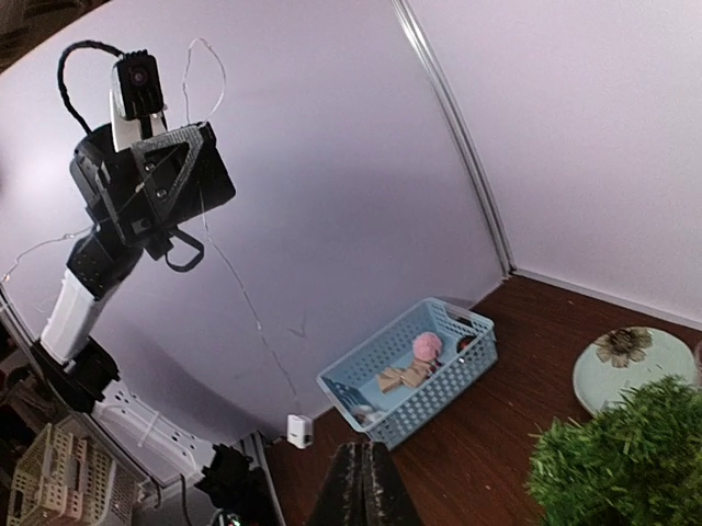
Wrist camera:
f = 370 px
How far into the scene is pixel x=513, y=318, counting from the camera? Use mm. 711
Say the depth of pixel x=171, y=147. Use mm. 222
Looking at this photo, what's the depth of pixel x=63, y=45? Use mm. 452
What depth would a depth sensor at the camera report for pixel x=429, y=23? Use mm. 674
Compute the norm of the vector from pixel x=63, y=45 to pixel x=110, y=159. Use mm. 536
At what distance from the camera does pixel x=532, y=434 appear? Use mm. 460
